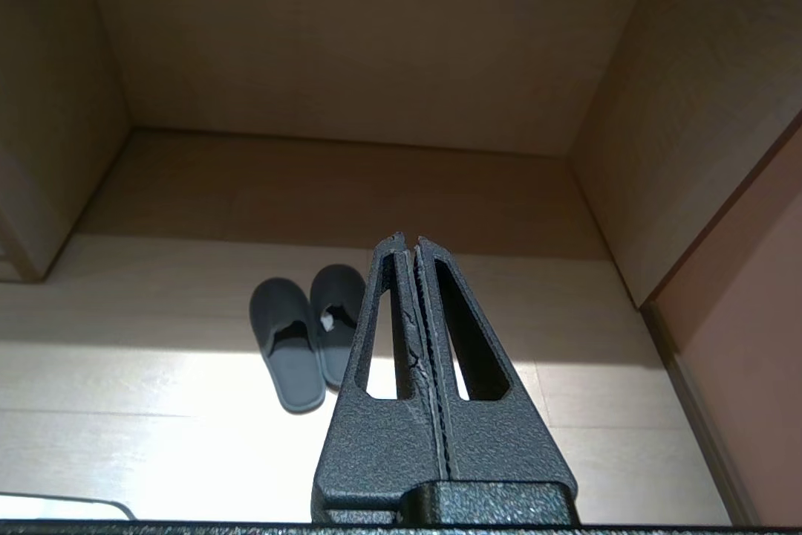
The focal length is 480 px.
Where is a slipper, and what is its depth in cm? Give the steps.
Pixel: (281, 313)
Edge pixels: (262, 354), (313, 336)
Size in the image = √((313 − 262)² + (354 − 336)²) = 54 px
Real size ≈ 9.3 cm
Distance from the camera = focal length × real size ÷ size in the image = 480 × 9.3 ÷ 54 = 82.7 cm
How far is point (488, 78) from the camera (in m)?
1.16
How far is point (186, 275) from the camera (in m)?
0.95
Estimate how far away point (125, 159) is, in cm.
116.0
